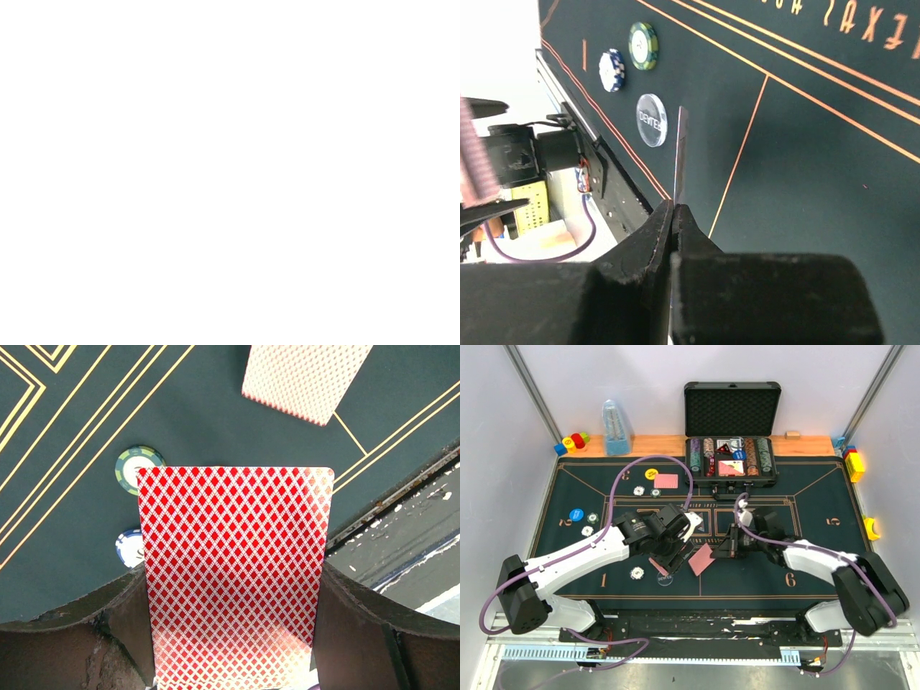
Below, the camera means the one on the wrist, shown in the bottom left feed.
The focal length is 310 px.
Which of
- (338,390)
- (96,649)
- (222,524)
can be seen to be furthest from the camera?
(338,390)

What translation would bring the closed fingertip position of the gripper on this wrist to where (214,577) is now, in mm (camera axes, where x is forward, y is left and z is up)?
(-41, 9, -2)

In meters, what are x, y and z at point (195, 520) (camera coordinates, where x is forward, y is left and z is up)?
(0.101, 0.011, -0.001)

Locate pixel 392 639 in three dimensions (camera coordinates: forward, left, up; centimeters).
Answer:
(6.4, -3.4, -2.6)

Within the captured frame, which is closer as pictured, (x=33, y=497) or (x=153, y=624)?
(x=153, y=624)

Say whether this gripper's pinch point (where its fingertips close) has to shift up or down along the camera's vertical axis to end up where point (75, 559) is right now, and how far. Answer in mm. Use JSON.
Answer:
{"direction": "down", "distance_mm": 21}

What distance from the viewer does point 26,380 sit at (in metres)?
0.230

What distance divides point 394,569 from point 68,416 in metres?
0.320

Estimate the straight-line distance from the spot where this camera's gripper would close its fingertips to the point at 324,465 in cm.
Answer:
14.2

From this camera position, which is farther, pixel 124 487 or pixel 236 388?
pixel 124 487

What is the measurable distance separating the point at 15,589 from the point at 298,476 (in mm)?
330

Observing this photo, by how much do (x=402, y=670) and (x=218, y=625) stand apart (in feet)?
0.221

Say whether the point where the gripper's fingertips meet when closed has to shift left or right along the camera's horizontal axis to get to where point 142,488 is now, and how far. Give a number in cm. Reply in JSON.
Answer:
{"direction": "left", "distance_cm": 3.1}

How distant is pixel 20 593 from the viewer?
317mm

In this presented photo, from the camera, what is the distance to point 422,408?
0.232 metres

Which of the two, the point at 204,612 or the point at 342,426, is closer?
the point at 204,612

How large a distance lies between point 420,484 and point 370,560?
0.084m

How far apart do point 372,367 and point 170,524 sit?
20.4cm

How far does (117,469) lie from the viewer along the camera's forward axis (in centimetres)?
25.0

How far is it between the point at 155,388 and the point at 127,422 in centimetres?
3.5

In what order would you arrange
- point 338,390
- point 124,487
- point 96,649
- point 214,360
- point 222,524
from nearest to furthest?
point 96,649, point 222,524, point 338,390, point 214,360, point 124,487

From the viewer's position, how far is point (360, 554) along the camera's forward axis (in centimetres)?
29.4

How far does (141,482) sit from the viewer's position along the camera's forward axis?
0.097 m

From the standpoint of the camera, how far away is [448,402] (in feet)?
0.755

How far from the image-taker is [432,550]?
0.942 ft

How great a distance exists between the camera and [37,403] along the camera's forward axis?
0.237 meters

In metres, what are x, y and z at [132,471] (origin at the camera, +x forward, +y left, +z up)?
(0.251, 0.077, 0.037)
